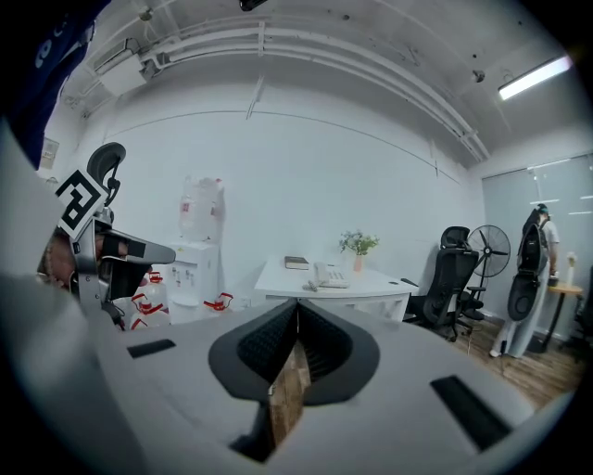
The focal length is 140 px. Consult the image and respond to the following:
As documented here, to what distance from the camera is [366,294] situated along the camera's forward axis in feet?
1.969

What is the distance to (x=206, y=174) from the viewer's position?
104.8 cm

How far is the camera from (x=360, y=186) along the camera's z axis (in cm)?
121.7

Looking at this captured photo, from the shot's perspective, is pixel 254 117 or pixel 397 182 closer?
pixel 254 117

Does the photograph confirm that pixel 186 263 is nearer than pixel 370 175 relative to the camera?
Yes

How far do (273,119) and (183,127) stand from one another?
0.957 m

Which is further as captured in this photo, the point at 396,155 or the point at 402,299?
the point at 396,155

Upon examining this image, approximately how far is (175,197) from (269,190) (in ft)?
2.874

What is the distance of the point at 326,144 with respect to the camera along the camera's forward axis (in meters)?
1.174

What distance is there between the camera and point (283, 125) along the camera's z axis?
112.2 cm

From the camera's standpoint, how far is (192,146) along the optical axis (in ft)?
3.342

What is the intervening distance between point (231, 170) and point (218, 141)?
1.140 feet

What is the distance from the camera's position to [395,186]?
49.97 inches

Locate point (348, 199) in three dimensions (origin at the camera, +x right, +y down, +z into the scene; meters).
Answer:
(0.459, -0.306, 1.202)

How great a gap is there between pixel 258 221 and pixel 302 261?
1.553 ft

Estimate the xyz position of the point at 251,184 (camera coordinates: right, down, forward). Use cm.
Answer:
(-38.5, -41.5, 110.1)

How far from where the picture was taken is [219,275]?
1.071m

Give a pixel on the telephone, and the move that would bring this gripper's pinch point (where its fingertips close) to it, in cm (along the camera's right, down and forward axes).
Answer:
[328, 276], offset (15.6, 15.1, 55.1)
